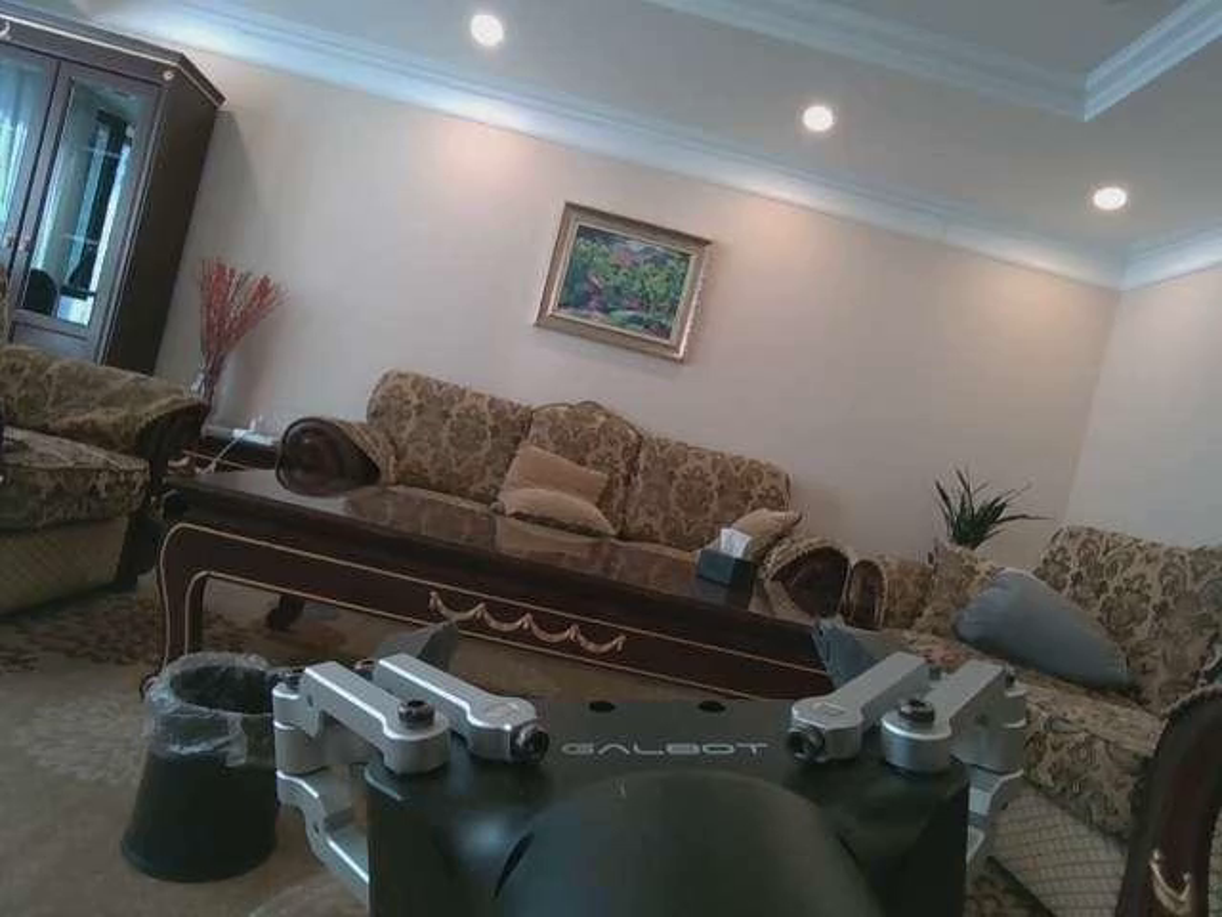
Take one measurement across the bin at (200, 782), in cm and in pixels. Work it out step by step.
Real span ≈ 35.6 cm
Edges: (200, 652), (200, 881)
Apparent span = 881 − 652 = 229 px
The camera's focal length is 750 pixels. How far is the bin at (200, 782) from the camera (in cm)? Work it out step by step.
Depth = focal length × real span ÷ apparent span = 750 × 35.6 ÷ 229 = 116.6 cm
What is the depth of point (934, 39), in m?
2.919
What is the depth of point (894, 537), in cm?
397.1
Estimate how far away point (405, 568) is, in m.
1.705
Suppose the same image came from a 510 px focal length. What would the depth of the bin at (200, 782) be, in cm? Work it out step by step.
Depth = focal length × real span ÷ apparent span = 510 × 35.6 ÷ 229 = 79.3 cm
